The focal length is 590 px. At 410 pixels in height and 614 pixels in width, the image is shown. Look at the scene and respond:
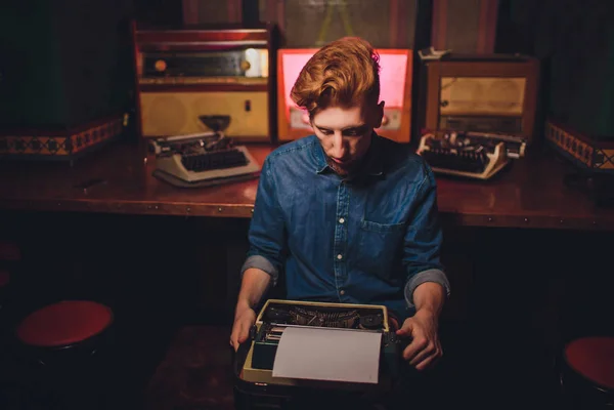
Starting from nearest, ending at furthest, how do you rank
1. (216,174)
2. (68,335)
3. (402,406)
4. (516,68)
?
(402,406) < (68,335) < (216,174) < (516,68)

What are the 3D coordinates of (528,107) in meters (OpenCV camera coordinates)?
(1.18, -0.52, 3.12)

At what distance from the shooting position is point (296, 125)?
10.9ft

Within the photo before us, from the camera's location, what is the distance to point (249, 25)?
11.0 ft

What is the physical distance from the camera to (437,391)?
9.40 ft

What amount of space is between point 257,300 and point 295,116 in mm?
1638

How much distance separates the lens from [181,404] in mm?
2756

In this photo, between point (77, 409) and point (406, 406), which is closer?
point (406, 406)

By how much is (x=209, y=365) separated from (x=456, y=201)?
5.19 feet

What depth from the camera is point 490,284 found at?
305 cm

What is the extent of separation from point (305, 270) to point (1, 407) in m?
1.69

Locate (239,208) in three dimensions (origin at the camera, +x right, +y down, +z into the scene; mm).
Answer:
(-264, 14, 2312)

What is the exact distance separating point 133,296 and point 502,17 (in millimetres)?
2681

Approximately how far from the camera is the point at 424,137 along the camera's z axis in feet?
9.61

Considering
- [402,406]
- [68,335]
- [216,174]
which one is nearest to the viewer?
[402,406]

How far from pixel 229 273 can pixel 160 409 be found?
2.70 ft

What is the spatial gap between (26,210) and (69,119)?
78cm

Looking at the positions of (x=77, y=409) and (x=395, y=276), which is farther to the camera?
(x=77, y=409)

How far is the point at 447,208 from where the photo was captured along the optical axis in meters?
2.26

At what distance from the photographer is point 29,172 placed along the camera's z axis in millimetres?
2814

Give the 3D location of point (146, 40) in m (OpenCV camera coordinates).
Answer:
(-0.89, -0.92, 3.28)

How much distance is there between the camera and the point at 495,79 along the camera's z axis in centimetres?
314

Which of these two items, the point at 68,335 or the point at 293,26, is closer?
the point at 68,335
